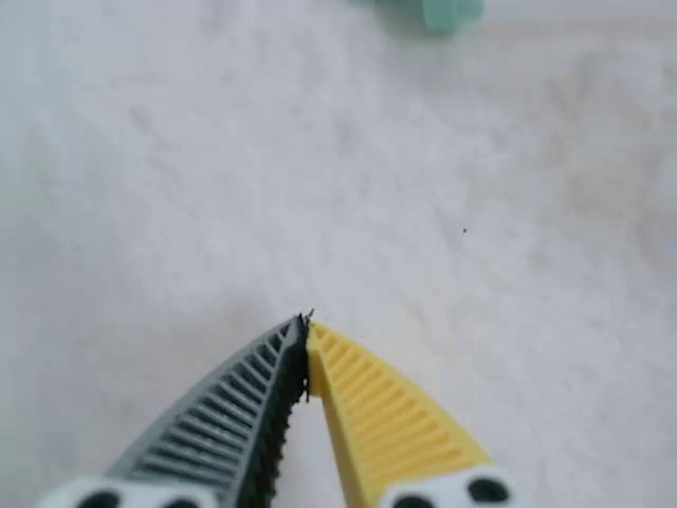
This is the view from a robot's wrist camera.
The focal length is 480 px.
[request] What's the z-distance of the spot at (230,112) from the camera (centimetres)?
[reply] Estimated at 17.4 cm.
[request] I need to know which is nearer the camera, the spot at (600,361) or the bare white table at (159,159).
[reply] It looks like the spot at (600,361) is nearer.
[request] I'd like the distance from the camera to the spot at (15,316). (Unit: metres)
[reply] I'd estimate 0.174 m.
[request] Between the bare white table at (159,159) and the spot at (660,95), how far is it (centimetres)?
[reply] About 17.1 cm.
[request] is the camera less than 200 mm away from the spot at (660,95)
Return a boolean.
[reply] True
